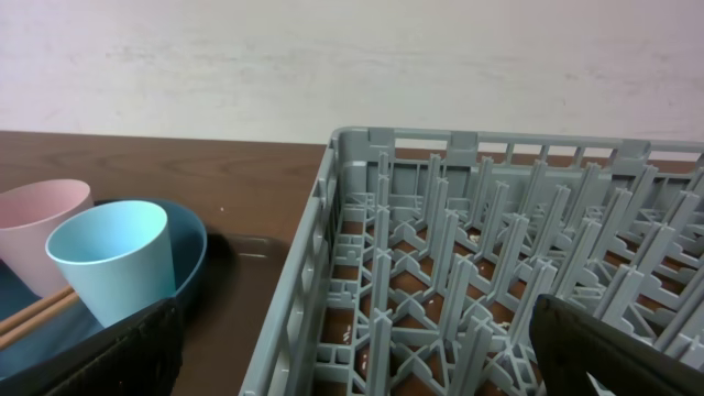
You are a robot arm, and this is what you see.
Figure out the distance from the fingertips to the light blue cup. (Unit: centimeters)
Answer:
27.0
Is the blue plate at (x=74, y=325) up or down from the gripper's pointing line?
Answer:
down
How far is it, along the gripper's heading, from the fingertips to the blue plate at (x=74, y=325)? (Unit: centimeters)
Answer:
14.2
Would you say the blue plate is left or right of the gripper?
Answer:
left
